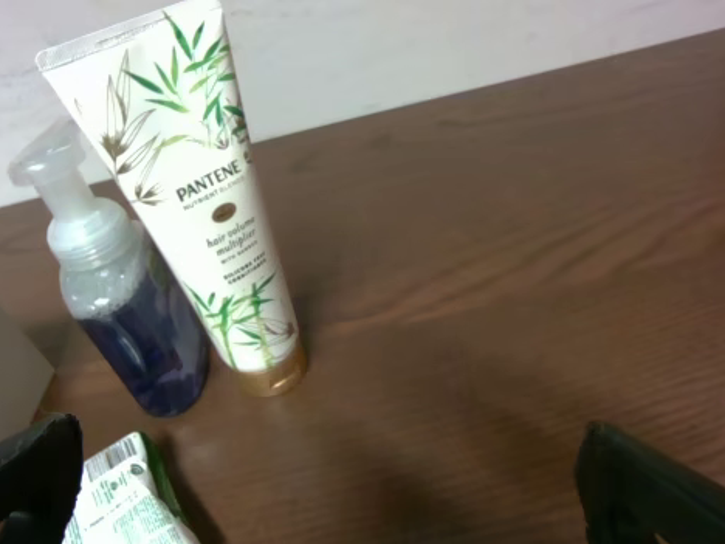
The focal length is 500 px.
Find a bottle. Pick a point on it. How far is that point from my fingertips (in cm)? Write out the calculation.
Where the fingertips would meet: pixel (325, 461), depth ≈ 9.5 cm
Bottle: pixel (123, 295), depth ≈ 25.9 cm
Forward = object depth − fingertip depth = 25.9 − 9.5 = 16.4 cm
Right of the fingertips ≈ -10.5 cm
Down from the fingertips ≈ -2.5 cm
Straight-line distance = √(forward² + right² + down²) = √(16.4² + (-10.5)² + (-2.5)²) = 19.6 cm
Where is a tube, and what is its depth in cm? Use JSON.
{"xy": [140, 78], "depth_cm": 19.8}
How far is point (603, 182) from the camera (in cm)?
40.3
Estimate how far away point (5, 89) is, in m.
0.52
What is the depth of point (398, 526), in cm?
23.2
